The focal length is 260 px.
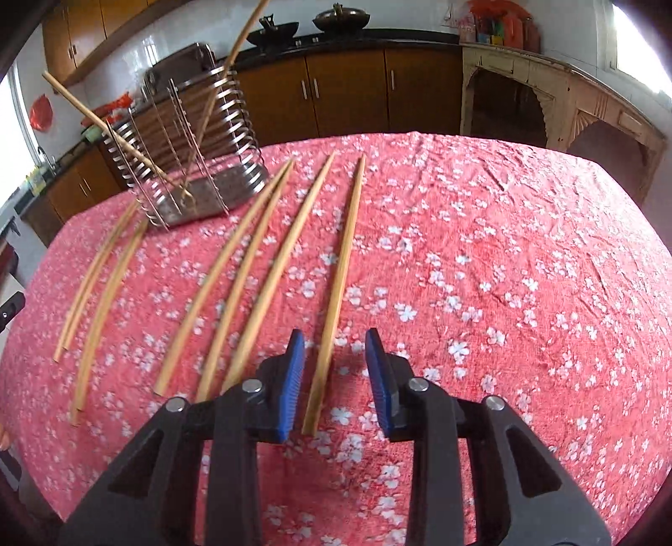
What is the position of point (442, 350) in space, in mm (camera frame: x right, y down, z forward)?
(57, 41, 125)

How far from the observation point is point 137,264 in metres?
0.205

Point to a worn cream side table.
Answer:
(546, 80)

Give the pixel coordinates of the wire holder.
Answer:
[189,138]

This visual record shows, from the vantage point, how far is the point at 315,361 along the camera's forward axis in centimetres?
13.0

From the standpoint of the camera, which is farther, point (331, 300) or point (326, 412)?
point (331, 300)

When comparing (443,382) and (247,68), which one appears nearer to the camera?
(443,382)

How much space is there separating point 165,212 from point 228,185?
0.080 m

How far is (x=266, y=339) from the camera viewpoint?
0.466ft

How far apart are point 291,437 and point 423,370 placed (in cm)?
7.4

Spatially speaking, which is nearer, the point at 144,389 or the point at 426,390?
the point at 426,390

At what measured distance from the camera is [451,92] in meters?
1.004

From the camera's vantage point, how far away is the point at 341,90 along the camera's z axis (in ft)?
3.423

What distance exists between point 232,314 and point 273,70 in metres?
1.306

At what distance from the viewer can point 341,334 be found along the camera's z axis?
0.458 ft

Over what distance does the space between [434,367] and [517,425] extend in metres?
0.069

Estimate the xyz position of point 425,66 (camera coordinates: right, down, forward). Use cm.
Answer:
(44.7, -102.3, 91.0)

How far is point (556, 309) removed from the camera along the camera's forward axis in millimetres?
125

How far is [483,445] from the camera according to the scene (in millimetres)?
53
